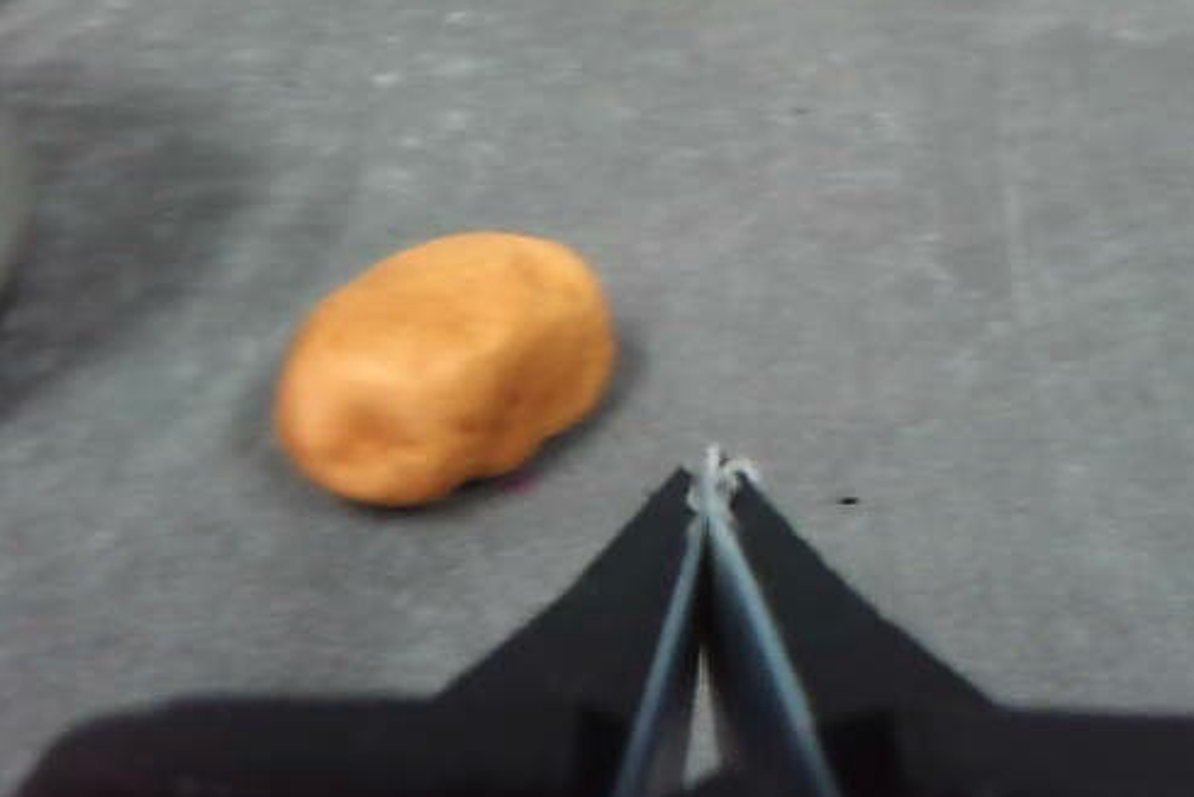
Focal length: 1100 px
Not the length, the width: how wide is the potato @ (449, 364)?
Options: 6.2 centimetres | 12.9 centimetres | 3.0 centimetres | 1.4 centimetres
6.2 centimetres
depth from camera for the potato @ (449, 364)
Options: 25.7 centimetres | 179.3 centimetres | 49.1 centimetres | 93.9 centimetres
25.7 centimetres
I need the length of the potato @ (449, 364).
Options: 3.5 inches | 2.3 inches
3.5 inches
